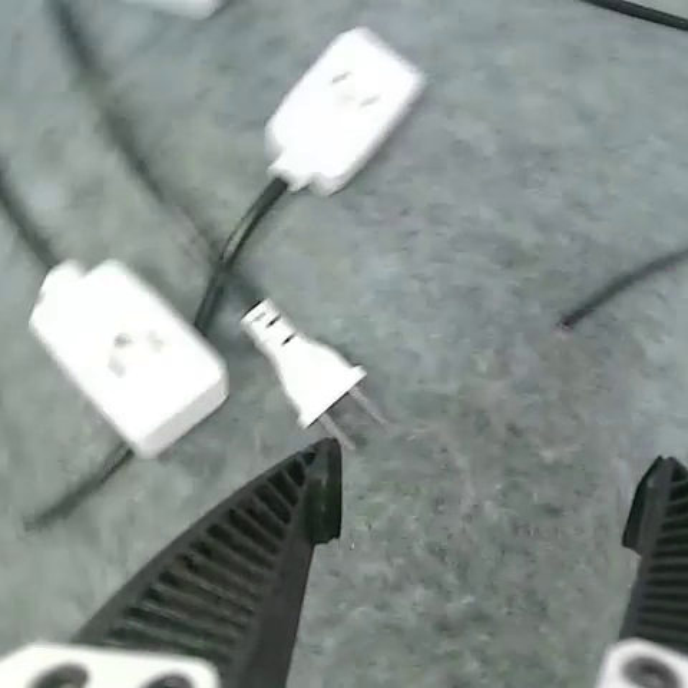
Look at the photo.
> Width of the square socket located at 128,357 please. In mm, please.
33 millimeters
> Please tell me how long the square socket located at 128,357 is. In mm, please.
61 millimeters
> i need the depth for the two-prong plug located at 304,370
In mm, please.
198 millimeters
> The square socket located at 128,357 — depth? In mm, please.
171 millimeters
